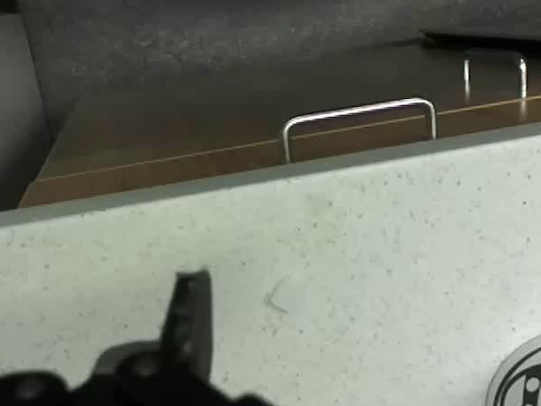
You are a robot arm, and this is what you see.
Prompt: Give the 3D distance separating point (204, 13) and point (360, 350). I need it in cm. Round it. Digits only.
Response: 88

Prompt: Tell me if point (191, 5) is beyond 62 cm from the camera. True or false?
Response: True.

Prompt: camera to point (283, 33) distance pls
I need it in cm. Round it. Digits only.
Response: 116

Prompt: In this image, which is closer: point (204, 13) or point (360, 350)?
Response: point (360, 350)

